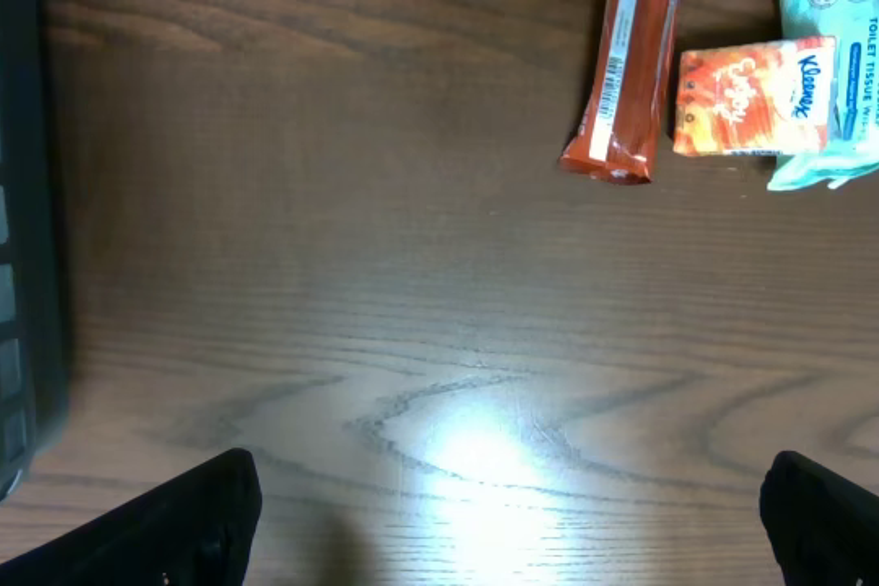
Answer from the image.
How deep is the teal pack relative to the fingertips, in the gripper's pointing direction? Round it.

21 cm.

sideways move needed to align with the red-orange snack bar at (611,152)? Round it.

Right by 5 cm.

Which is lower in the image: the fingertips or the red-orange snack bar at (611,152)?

The fingertips.

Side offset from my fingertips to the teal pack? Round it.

Right by 18 cm.

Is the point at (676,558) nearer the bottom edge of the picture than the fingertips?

Yes.

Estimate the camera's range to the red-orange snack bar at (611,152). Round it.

28 cm.

